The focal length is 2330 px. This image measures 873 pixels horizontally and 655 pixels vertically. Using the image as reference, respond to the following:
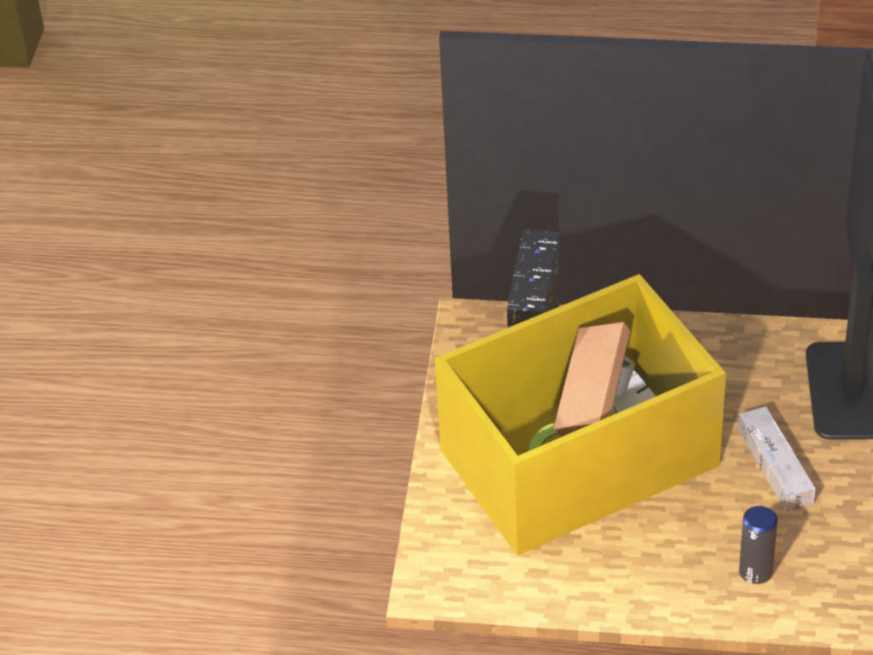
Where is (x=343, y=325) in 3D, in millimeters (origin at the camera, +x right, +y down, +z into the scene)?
(-216, -5, 5383)

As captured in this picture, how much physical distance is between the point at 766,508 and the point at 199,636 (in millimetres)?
1591

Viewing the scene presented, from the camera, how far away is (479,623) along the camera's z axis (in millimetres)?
3612

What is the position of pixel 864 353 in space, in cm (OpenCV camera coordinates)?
(70.1, 4.3, 381.5)

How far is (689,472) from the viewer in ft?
12.417

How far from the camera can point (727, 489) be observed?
3.779 meters

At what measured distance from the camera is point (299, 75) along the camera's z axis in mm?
6035

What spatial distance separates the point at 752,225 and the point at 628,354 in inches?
17.00

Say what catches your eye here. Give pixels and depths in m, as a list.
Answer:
- box (592,377): 3.707 m

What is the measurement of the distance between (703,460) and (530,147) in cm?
69.1

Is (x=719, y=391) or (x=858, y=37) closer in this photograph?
(x=719, y=391)

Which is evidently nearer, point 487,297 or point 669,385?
point 669,385

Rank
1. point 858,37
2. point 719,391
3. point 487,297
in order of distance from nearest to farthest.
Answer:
point 719,391 → point 487,297 → point 858,37

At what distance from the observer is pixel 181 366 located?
5.312m

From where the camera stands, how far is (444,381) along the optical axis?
3710mm

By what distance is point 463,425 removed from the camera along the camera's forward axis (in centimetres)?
370.5

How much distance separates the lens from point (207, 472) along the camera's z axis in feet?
16.666

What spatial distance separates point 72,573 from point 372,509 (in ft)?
2.117
